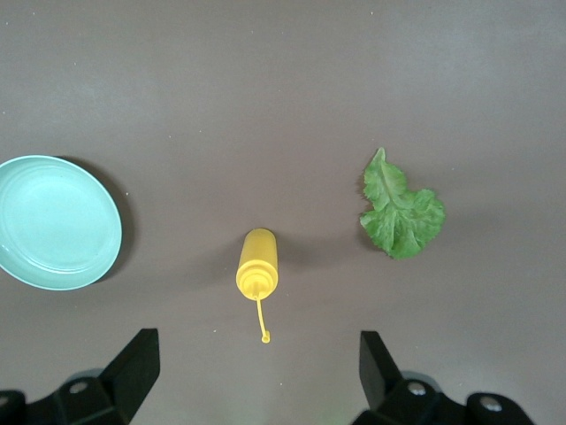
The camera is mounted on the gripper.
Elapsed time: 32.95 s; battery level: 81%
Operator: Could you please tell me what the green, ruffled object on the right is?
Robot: A lettuce leaf
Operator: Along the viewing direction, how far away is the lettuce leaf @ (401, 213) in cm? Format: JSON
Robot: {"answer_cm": 50.9}
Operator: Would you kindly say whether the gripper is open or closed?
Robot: Open
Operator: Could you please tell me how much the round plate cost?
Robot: I'm sorry, but I can't tell the plate's price from the photo.
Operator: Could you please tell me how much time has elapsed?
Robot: The elapsed time is 32.95 s.
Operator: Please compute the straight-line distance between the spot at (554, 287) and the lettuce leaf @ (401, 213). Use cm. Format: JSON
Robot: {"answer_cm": 30.3}
